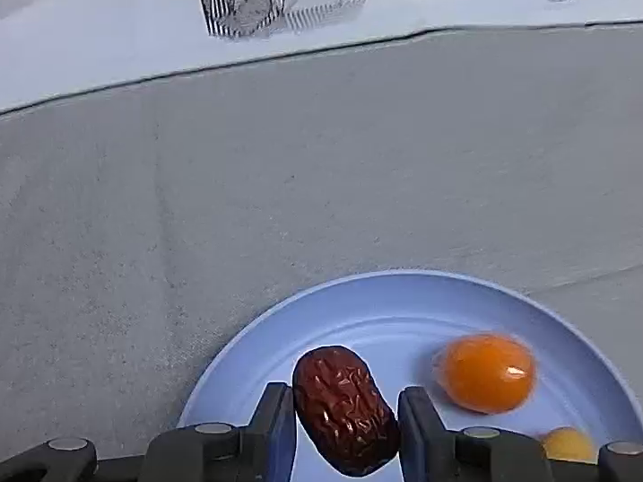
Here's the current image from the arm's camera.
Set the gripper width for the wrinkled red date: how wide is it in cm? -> 1.8
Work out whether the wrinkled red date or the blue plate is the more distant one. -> blue plate
